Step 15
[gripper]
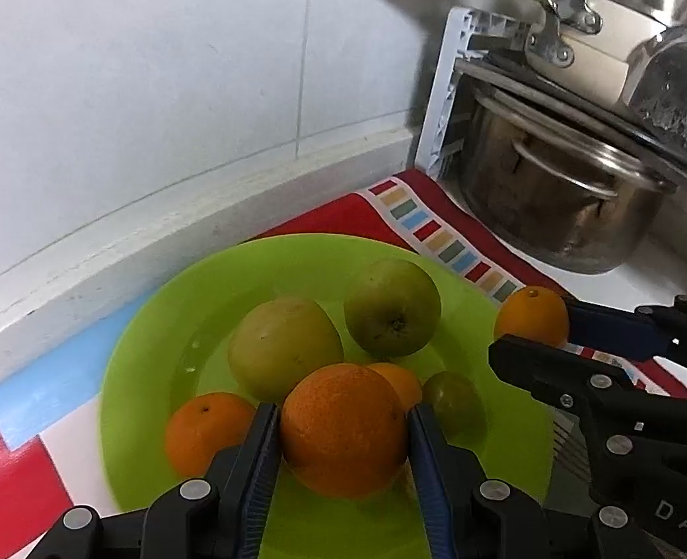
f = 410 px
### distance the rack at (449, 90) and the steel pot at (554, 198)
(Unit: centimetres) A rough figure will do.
12 centimetres

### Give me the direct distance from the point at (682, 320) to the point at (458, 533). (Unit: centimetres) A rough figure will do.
12 centimetres

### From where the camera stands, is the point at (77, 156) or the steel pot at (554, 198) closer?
the point at (77, 156)

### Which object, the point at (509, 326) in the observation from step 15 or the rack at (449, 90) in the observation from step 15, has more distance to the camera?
the rack at (449, 90) in the observation from step 15

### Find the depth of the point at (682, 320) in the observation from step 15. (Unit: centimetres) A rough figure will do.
11 centimetres

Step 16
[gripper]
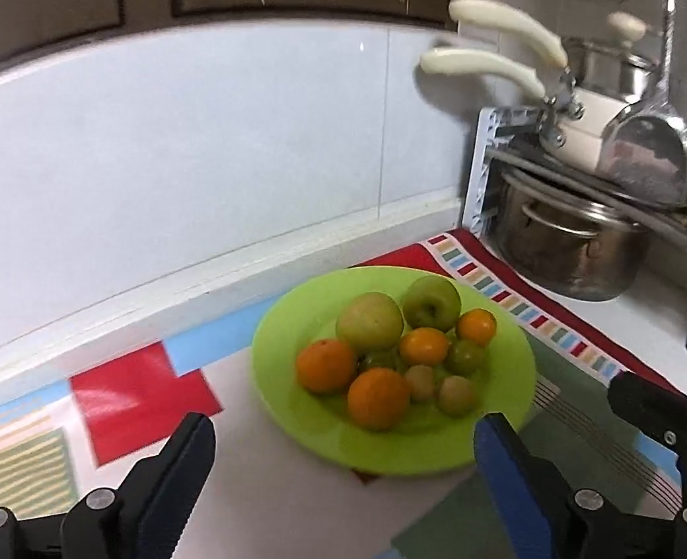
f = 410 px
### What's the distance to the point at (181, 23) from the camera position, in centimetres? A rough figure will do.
27 centimetres

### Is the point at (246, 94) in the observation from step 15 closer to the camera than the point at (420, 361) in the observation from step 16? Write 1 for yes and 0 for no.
1

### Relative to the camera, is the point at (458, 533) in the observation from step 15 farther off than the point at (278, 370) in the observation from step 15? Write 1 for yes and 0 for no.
0

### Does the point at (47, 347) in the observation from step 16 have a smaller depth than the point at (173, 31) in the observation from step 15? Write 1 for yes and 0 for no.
0

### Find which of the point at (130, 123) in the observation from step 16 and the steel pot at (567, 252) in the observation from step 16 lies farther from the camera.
the steel pot at (567, 252) in the observation from step 16

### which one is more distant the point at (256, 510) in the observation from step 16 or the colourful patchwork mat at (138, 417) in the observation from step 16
the colourful patchwork mat at (138, 417) in the observation from step 16

